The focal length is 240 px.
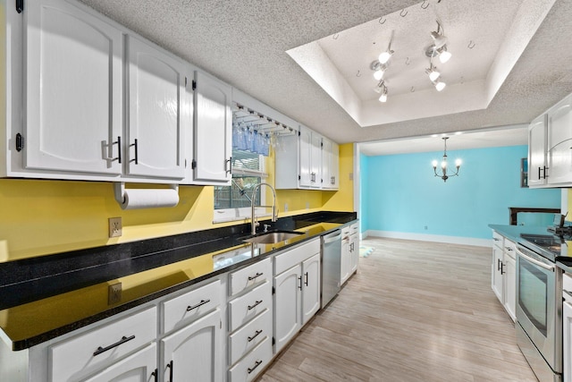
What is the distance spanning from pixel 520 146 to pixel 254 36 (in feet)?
22.7

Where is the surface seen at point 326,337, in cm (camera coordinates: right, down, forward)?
(37, 133, 222)

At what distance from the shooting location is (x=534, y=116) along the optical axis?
113 inches

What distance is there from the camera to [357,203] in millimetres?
4215

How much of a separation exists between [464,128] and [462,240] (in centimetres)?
384

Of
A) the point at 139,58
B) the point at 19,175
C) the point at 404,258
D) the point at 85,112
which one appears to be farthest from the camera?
the point at 404,258

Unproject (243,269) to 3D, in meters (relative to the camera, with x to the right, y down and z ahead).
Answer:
(-0.26, 0.49, 1.52)

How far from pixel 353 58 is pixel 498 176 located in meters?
5.66

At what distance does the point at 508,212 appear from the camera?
5.67m

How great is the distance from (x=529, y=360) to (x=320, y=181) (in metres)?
2.62

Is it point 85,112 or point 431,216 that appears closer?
point 85,112

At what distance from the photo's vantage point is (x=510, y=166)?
5664 mm

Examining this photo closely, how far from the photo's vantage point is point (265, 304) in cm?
175

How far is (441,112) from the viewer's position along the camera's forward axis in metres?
2.84

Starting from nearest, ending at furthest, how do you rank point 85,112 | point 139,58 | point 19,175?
point 19,175
point 85,112
point 139,58

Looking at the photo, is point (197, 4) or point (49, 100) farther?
point (197, 4)

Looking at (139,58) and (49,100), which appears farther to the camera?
(139,58)

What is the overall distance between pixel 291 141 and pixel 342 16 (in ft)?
5.90

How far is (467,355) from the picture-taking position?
200 cm

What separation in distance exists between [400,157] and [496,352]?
542 cm

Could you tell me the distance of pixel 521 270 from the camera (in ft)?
6.79

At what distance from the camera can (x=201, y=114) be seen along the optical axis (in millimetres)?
1712

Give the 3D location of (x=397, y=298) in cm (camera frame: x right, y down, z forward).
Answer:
(138, 133, 302)
